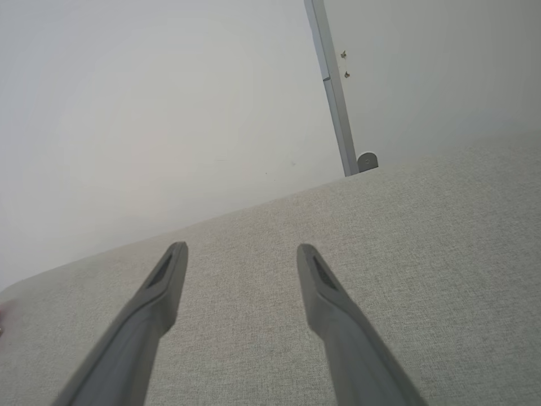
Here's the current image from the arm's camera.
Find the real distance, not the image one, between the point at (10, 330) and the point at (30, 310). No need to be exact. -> The distance is about 4 cm.
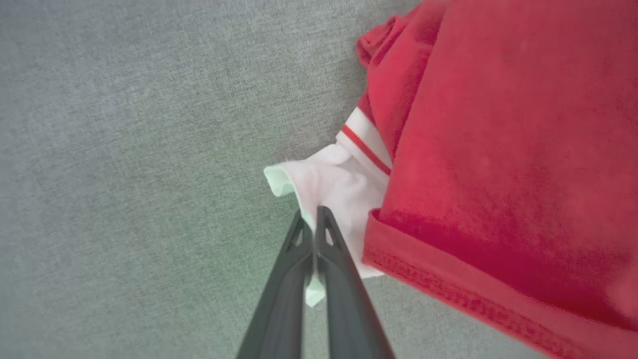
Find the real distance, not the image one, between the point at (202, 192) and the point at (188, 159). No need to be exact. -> The distance is about 2 cm.
